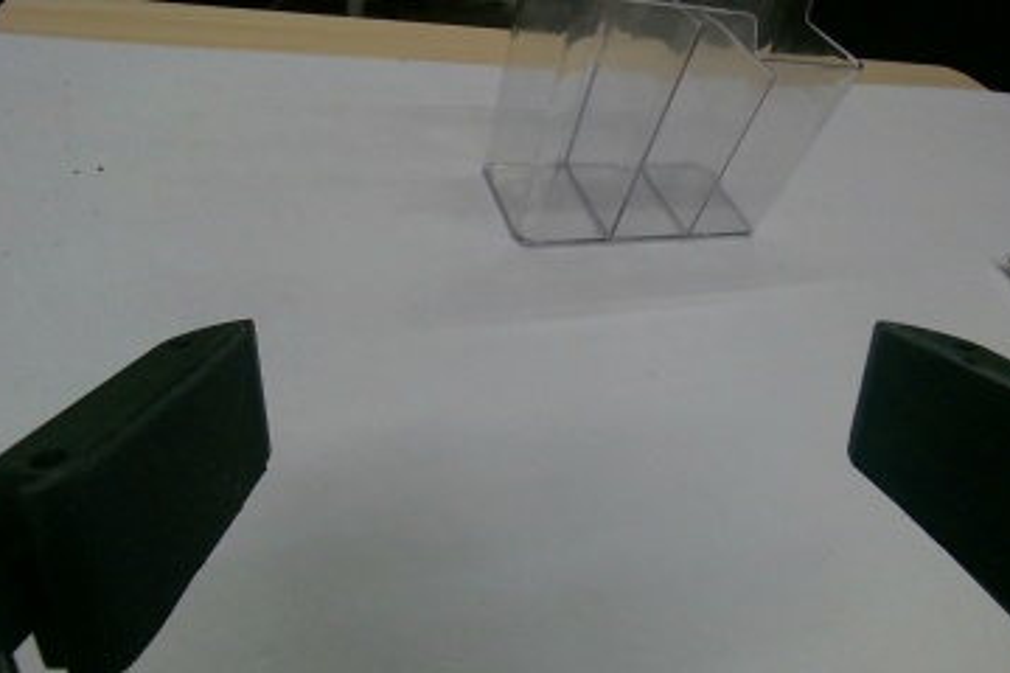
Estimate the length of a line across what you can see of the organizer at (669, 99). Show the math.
Actual span ≈ 13.9 cm
Edge pixels: (495, 121), (823, 121)
Span in pixels = 823 - 495 = 328 px
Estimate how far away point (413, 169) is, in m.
0.276
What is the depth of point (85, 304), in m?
0.192
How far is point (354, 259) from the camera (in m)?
0.231
